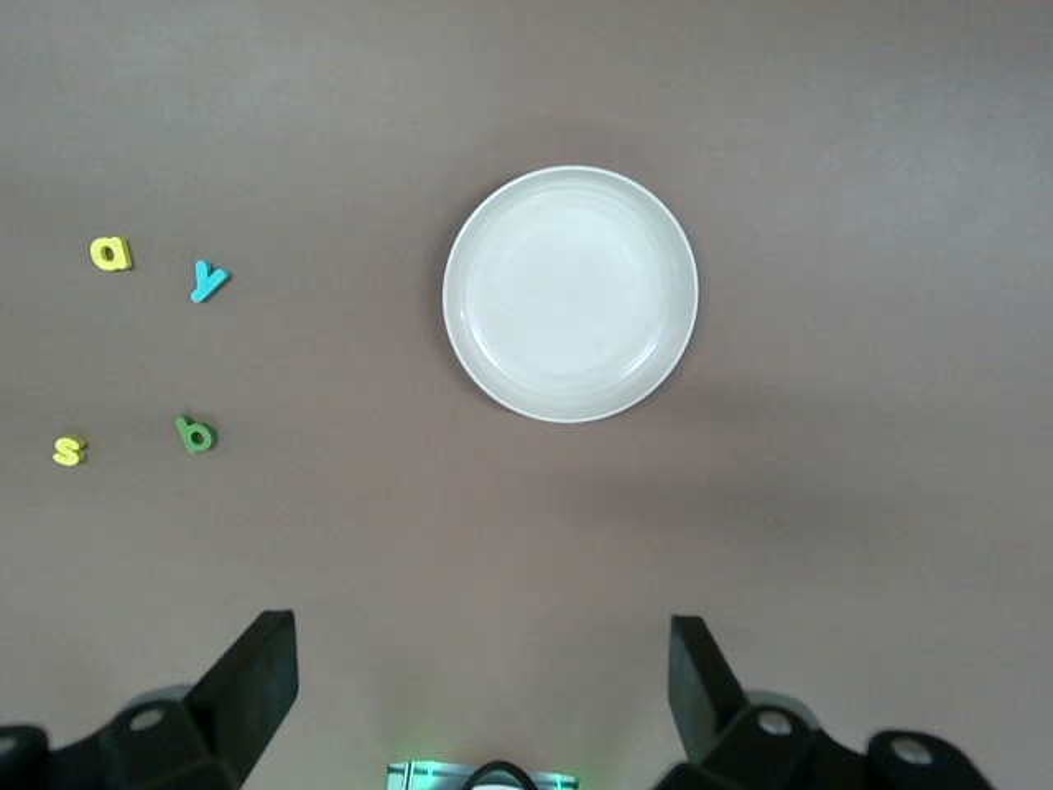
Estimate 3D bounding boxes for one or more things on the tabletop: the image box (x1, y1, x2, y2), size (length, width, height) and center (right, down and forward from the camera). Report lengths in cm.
white plate: [443, 166, 698, 423]; [19.4, 19.1, 2.0]; [3.6, -7.6, 50.6] cm

